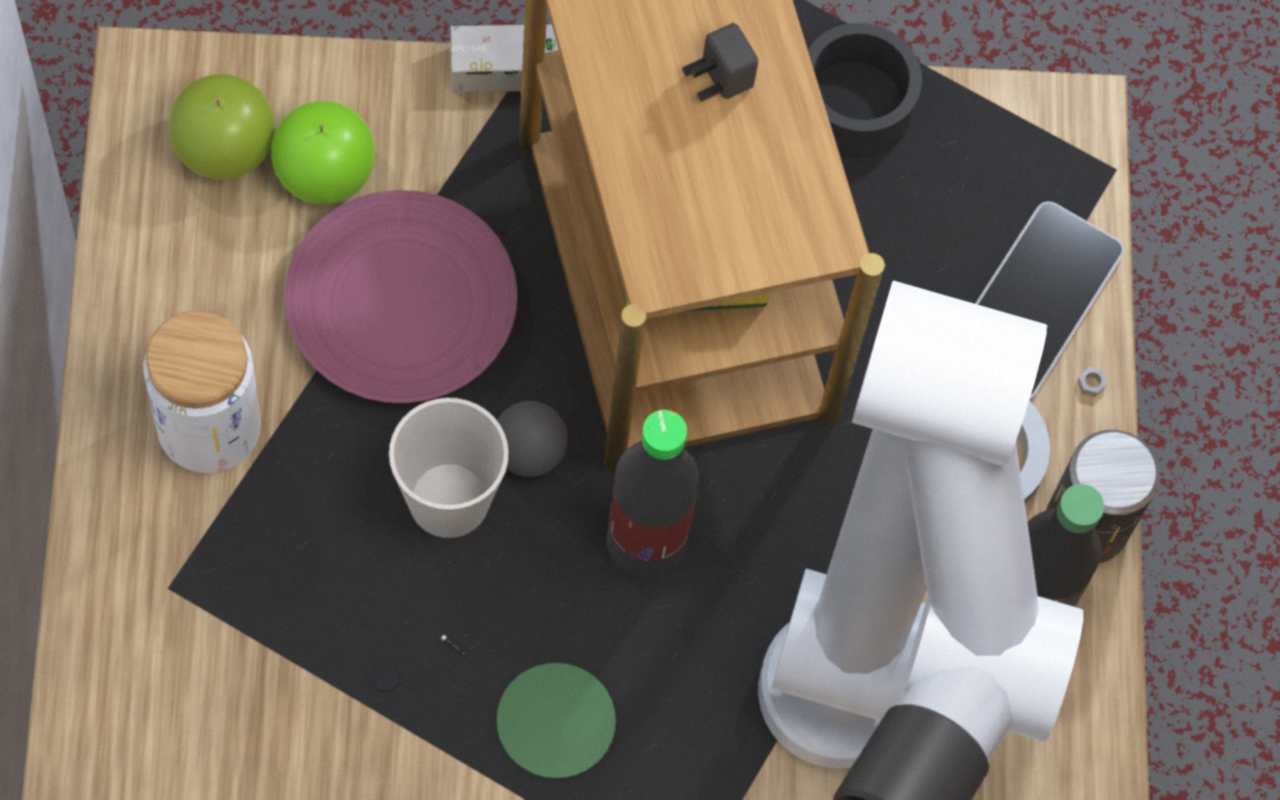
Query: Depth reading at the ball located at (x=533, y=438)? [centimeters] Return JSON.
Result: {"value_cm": 246}
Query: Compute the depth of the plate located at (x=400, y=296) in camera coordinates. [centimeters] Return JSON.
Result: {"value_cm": 255}
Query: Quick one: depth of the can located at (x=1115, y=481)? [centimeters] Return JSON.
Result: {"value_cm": 240}
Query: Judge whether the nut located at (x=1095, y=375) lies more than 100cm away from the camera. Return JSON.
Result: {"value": true}
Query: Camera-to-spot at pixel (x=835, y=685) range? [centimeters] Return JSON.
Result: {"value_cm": 232}
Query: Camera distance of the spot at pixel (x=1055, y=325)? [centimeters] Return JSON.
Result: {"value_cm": 257}
